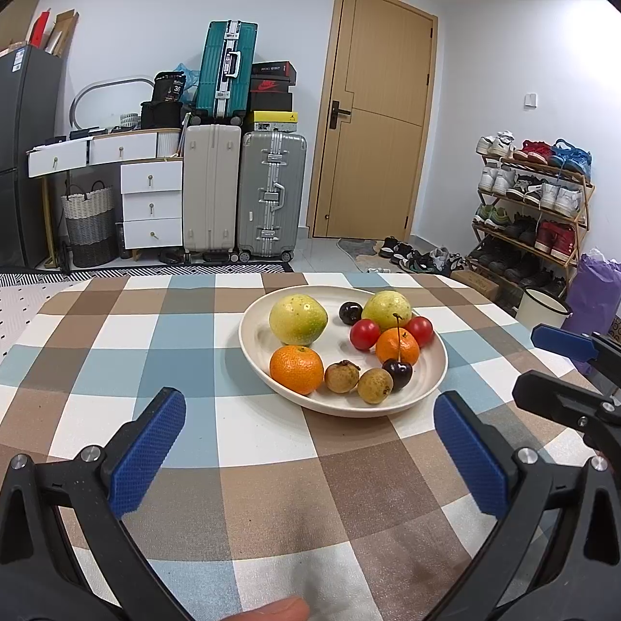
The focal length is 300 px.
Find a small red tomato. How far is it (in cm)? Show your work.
Location: (364, 333)
Opposite edges: (353, 345), (375, 322)
Size in pixels = √((375 - 353)² + (345 - 322)²) = 32 px
Real size ≈ 3.1 cm
Depth = focal length × real size / size in pixels = 300 × 3.1 / 32 = 29.1 cm
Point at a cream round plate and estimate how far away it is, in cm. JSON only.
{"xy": [259, 342], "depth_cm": 27.8}
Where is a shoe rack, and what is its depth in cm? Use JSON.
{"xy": [533, 169], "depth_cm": 111.7}
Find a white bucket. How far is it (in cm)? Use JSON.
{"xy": [539, 307], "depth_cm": 93.3}
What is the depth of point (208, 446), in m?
0.176
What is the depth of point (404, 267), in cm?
179.9
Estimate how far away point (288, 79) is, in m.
1.357
